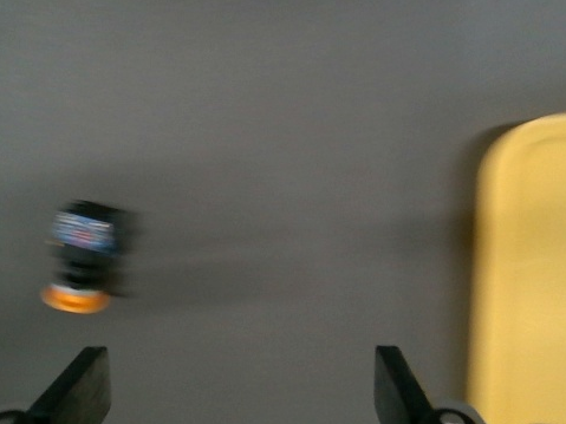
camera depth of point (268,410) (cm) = 40.5
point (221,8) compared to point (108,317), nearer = point (221,8)
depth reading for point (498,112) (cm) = 32.0
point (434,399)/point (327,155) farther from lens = point (434,399)
